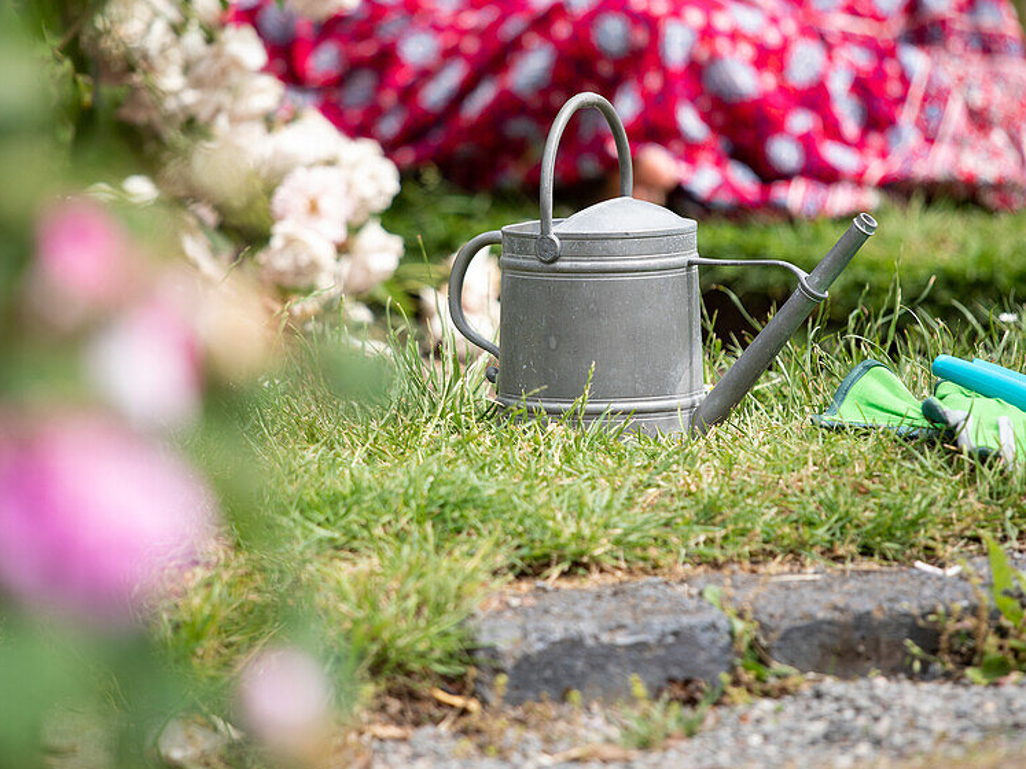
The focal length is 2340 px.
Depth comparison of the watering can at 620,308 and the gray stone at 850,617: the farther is the watering can.
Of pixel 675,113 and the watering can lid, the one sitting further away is pixel 675,113.
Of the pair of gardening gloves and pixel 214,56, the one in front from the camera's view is the pair of gardening gloves.
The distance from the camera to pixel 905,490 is 143 cm.
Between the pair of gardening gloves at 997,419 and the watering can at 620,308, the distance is 26 cm.
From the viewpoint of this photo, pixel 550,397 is 157 cm away.
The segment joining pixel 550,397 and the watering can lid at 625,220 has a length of 13 cm.
